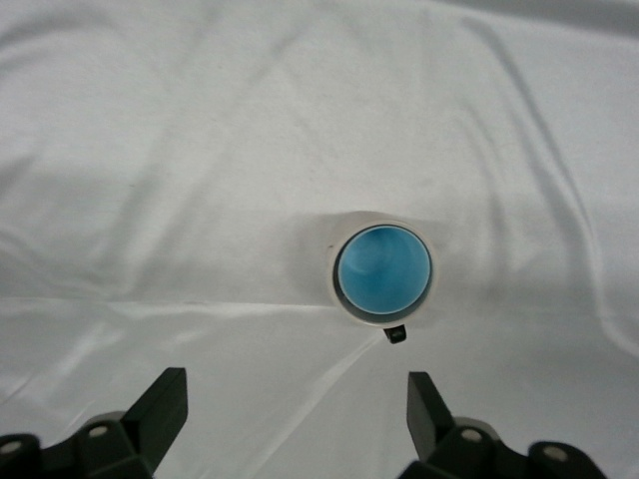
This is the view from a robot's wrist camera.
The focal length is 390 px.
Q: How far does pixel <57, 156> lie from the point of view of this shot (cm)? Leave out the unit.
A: 36.5
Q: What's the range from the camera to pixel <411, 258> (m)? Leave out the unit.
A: 0.327
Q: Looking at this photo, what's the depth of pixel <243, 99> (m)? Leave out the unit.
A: 0.365
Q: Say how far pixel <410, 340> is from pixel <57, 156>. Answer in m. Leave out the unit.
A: 0.405
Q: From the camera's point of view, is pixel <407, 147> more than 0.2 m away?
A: Yes
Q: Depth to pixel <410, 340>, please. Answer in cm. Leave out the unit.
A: 42.9
